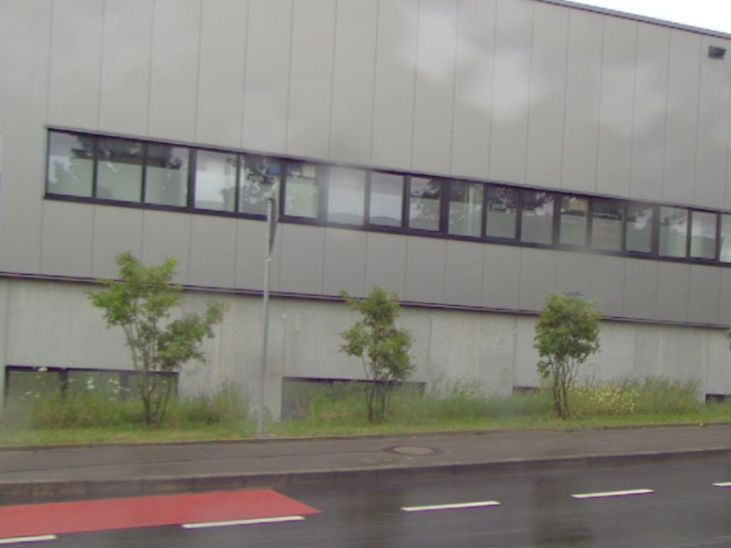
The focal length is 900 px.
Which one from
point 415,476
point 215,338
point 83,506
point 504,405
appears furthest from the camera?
point 215,338

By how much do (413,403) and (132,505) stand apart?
923 cm

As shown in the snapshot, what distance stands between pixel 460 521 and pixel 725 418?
801cm

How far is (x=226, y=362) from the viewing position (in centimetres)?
1970

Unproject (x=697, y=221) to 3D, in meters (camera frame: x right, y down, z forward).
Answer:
(10.60, -1.60, 29.10)

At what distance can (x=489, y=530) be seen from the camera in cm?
2130

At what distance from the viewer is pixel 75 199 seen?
1865 centimetres

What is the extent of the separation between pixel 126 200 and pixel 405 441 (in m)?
10.2

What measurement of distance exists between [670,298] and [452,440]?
14.0 m

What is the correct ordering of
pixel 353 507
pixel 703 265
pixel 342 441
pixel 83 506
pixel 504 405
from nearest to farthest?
pixel 83 506
pixel 342 441
pixel 353 507
pixel 504 405
pixel 703 265

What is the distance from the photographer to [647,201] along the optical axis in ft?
77.1

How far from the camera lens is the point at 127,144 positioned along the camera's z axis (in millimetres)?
20558

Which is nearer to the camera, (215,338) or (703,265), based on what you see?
(215,338)

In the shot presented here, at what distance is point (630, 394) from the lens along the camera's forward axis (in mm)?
18312

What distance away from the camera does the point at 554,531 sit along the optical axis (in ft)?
52.7

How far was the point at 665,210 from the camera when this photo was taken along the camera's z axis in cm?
2412

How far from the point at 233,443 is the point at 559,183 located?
1420 centimetres

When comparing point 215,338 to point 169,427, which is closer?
point 169,427

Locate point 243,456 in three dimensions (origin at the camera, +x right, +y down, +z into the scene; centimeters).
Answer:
(-133, 191, 969)

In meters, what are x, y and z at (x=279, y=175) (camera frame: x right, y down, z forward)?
(-1.95, -2.12, 20.59)

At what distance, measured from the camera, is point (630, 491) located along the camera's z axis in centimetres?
892

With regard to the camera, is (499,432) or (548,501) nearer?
(499,432)

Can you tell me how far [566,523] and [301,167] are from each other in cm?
951
